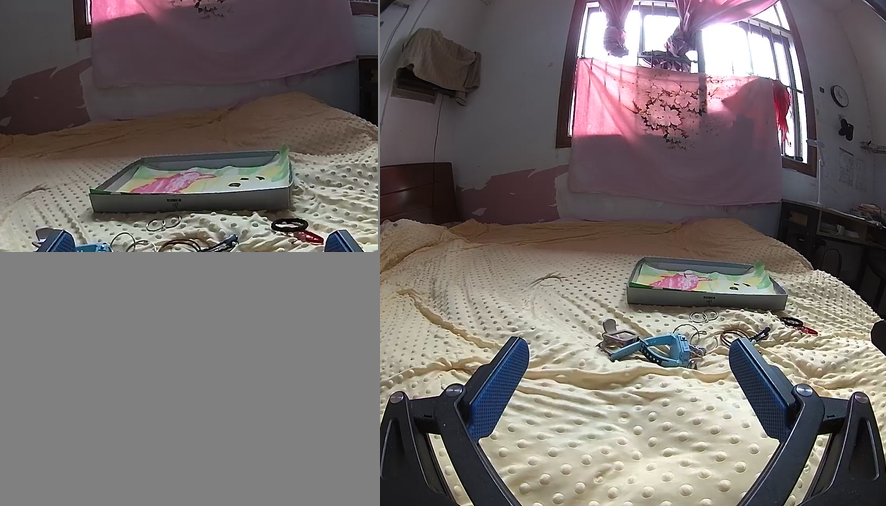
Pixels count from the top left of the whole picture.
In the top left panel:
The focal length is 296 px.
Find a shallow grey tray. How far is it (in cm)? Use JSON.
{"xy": [195, 201], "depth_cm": 44.9}
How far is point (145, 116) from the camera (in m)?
1.503
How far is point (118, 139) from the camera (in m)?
1.290
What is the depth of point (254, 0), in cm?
128.2
